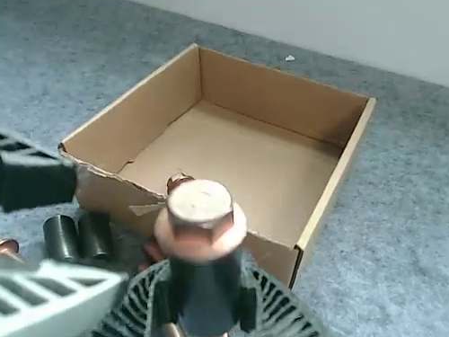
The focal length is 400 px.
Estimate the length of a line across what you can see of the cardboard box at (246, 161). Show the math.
Physical size ≈ 15.3 cm
Opposite edges: (101, 111), (335, 193)
Size in pixels = sqrt((335 - 101)^2 + (193 - 111)^2) = 248 px
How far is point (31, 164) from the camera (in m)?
0.087
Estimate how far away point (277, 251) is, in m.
0.199
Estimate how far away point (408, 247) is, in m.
0.260
